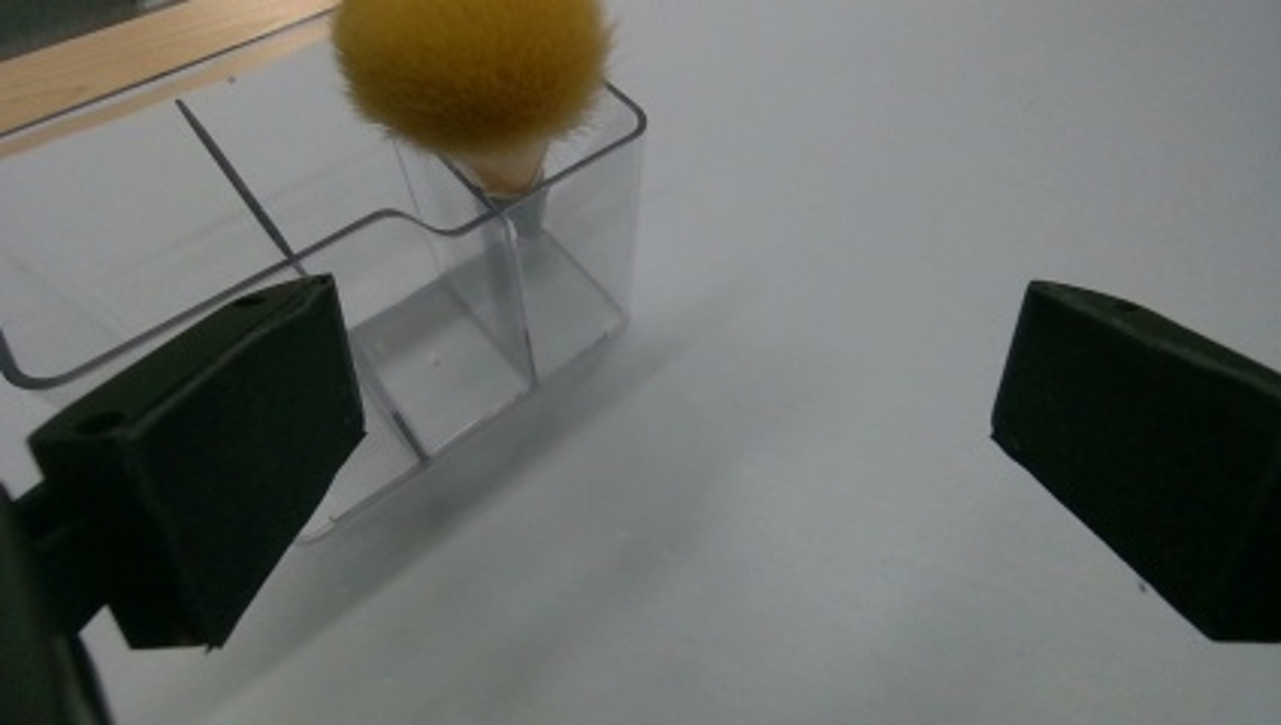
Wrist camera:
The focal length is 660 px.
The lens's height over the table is 19 cm.
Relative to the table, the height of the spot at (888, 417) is 0 cm.
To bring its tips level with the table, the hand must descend 10 cm.
